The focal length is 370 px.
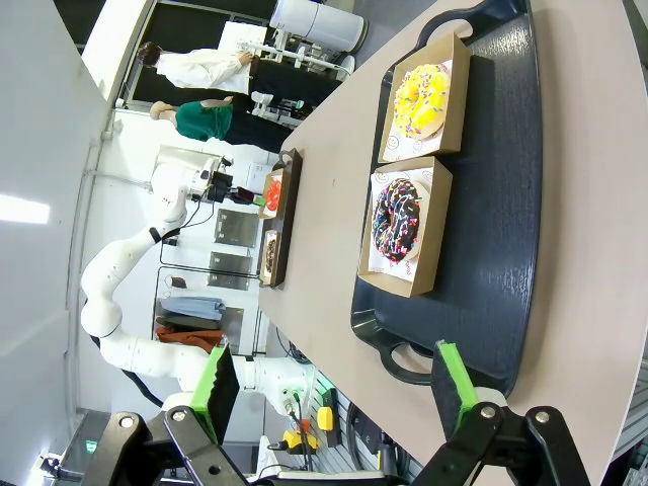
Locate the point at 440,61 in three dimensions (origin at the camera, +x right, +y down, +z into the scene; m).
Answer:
(0.125, -0.212, 0.359)

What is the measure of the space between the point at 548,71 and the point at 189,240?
4.224 meters

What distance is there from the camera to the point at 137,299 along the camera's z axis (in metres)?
3.909

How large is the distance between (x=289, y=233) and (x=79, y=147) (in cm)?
338.1

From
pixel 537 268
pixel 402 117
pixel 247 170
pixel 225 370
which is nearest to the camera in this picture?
pixel 225 370

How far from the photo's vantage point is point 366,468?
68.6 centimetres

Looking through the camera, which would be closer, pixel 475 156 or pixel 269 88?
pixel 475 156

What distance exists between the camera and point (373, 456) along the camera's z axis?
0.669m

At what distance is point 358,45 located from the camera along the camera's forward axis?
108.94 inches

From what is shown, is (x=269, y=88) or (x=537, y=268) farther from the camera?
(x=269, y=88)

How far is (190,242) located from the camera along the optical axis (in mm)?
4073

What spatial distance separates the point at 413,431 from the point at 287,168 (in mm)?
834

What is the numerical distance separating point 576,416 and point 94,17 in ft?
15.801

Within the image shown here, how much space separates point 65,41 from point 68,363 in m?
3.347

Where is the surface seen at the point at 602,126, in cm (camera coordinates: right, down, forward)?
(19.9, -9.1, 20.4)

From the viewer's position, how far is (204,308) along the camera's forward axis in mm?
4041

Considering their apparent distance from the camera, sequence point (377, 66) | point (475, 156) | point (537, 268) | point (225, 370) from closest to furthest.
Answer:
point (225, 370)
point (537, 268)
point (475, 156)
point (377, 66)

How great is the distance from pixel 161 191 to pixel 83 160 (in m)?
3.171

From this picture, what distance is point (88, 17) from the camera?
2914 millimetres

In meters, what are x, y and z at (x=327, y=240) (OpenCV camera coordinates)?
(-0.003, -0.020, 0.689)

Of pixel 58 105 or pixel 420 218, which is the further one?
pixel 58 105

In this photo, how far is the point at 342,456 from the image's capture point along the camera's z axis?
2.597ft

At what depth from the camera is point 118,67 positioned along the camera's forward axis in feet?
11.071
